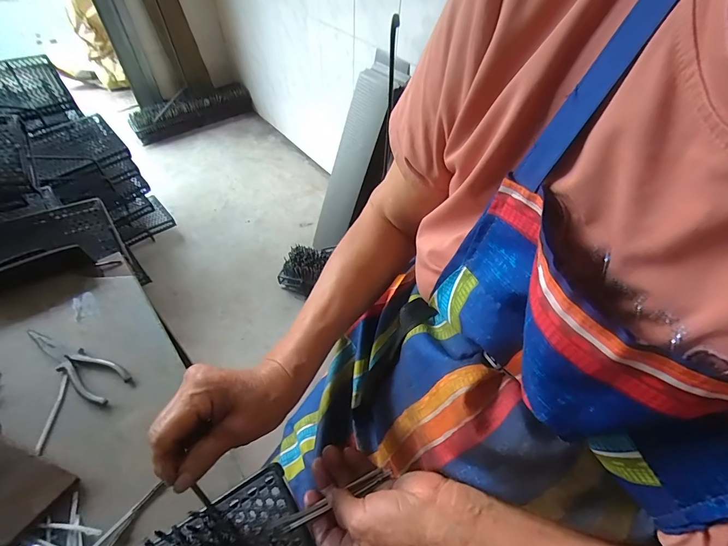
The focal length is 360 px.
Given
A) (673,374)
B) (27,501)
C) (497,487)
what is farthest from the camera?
(27,501)

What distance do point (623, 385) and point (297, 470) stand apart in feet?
1.285

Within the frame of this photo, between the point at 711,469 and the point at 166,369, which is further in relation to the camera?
the point at 166,369

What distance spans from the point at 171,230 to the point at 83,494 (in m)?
1.103

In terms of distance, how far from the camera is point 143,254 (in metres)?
1.266

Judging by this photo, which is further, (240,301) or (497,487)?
(240,301)

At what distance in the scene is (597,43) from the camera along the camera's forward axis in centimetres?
17.1

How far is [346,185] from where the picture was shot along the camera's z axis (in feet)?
3.903

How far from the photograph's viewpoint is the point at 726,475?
16.2 cm

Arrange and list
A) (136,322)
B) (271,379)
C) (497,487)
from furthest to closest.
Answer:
(136,322)
(271,379)
(497,487)

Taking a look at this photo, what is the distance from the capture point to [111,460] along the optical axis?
1.410 feet

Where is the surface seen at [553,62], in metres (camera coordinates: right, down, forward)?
(0.097, -0.107, 0.184)

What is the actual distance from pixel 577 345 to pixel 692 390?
0.137 ft

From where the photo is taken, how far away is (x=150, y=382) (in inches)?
19.24

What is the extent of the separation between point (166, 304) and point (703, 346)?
1.252 metres

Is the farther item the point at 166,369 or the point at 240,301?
the point at 240,301

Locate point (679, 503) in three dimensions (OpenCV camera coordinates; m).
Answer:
(0.159, 0.116, 0.182)

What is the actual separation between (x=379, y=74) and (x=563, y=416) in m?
1.077

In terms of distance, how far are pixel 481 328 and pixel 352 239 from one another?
0.628 feet

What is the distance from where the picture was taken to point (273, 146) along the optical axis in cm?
172.1

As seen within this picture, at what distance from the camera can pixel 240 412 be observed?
27.3cm

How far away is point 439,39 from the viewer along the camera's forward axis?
251 mm

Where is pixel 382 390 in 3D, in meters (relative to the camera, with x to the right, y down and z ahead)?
(0.019, 0.120, 0.370)
